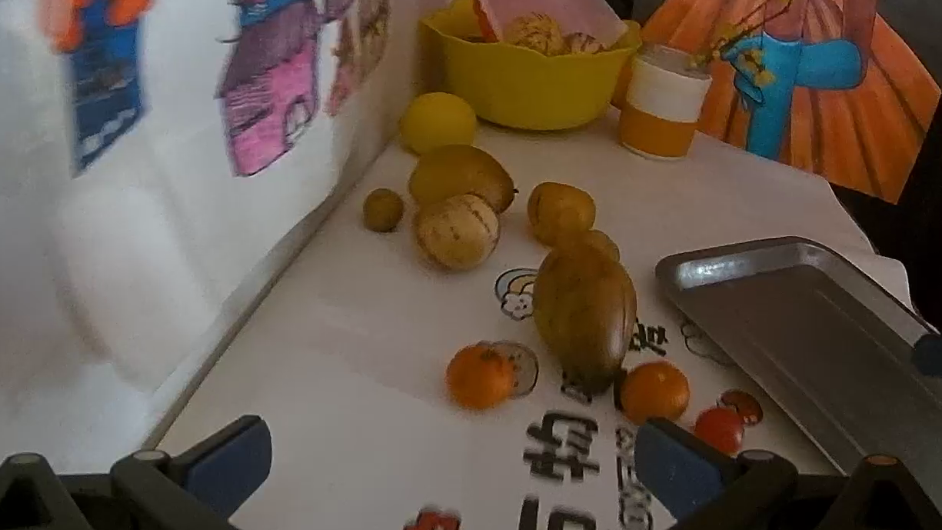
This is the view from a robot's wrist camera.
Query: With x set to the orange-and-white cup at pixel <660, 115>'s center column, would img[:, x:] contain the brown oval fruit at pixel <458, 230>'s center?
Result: no
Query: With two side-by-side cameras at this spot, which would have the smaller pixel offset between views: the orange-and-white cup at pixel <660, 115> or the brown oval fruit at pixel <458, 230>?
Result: the orange-and-white cup
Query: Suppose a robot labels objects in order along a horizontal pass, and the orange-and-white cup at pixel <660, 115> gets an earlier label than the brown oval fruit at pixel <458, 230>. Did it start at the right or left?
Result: right
